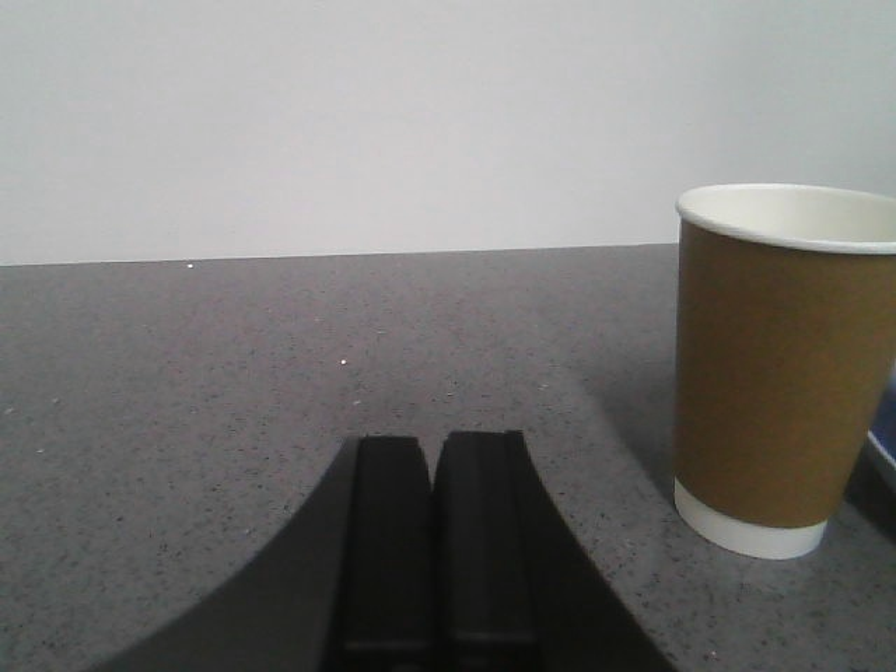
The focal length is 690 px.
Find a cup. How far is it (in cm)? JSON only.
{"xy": [786, 353], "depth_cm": 23.2}
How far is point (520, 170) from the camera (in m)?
0.63
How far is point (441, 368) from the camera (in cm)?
41.9
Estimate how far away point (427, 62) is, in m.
0.59
